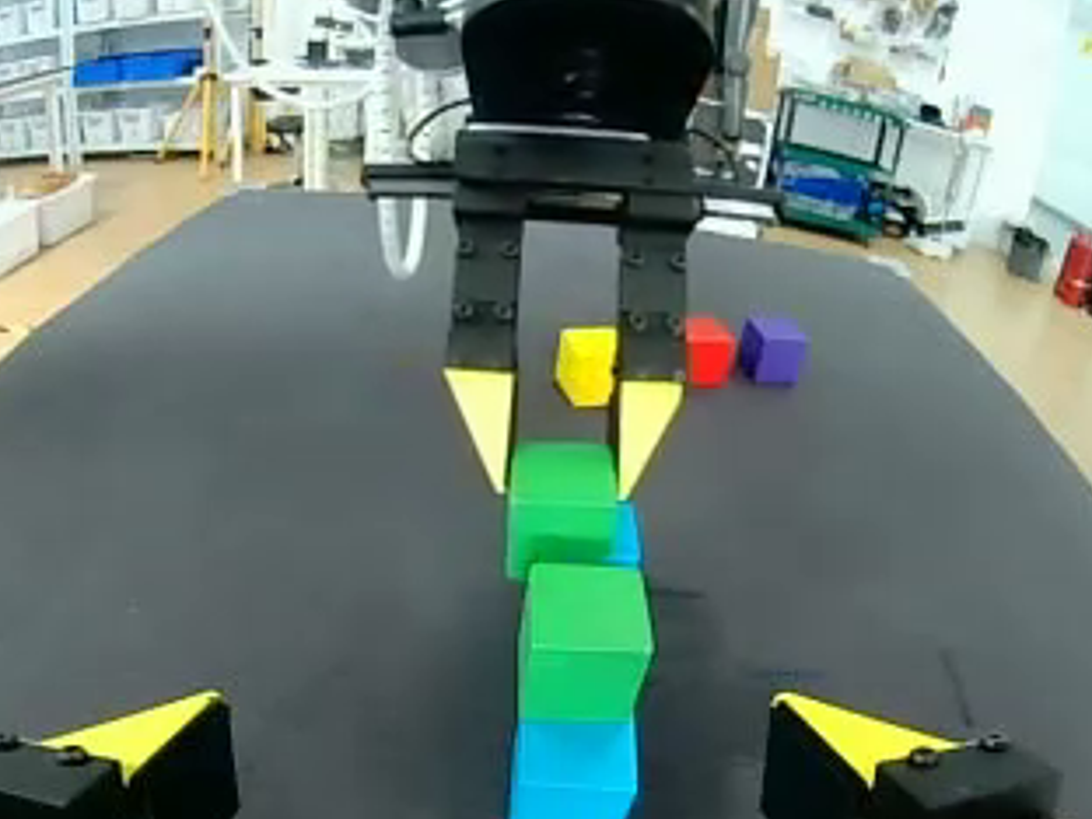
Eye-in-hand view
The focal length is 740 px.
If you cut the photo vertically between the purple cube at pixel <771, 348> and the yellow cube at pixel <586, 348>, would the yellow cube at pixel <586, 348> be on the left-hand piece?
yes

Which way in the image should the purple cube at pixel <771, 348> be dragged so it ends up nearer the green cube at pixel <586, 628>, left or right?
left

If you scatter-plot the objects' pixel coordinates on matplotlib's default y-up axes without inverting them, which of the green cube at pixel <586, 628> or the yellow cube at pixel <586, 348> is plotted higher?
the green cube

